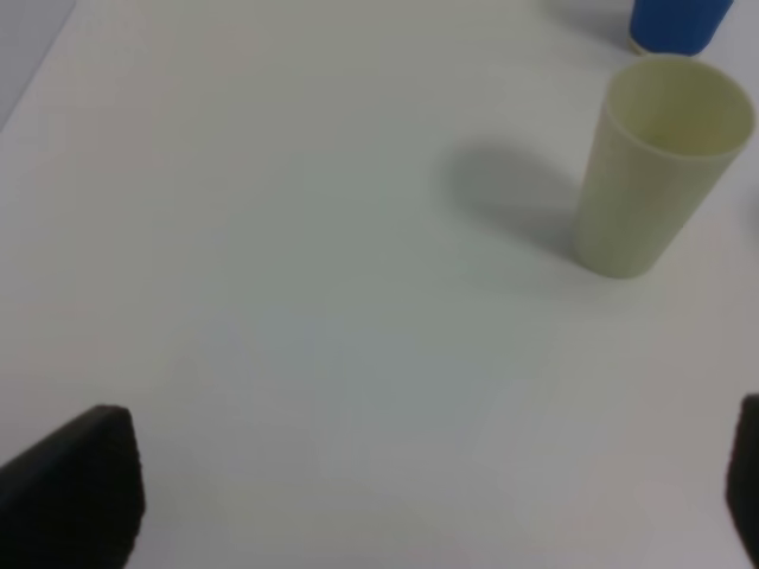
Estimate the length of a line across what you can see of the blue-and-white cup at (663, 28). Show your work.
Actual size ≈ 6.0 cm
Endpoints: (629, 28), (716, 28)
Size in the image = 716 − 629 = 87 px
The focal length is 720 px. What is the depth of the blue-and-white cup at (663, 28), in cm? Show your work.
Depth = focal length × actual size ÷ size in the image = 720 × 6.0 ÷ 87 = 49.7 cm
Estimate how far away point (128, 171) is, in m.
0.451
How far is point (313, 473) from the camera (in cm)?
33.4
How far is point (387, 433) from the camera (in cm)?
34.9
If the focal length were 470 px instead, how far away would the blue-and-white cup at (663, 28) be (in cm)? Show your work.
Depth = focal length × actual size ÷ size in the image = 470 × 6.0 ÷ 87 = 32.4 cm
